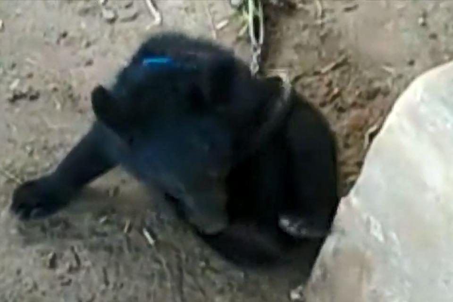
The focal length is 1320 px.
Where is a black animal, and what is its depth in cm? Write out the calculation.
Pixel: (207, 151)
Endpoints: (94, 122), (334, 181)
Apparent size = sqrt((334 - 94)^2 + (181 - 122)^2) = 247 px
Actual size ≈ 26.0 cm
Distance = focal length * actual size / apparent size = 1320 * 26.0 / 247 = 138.9 cm
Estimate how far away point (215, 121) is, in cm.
130.6
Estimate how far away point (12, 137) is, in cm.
159.7
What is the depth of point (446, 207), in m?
1.25
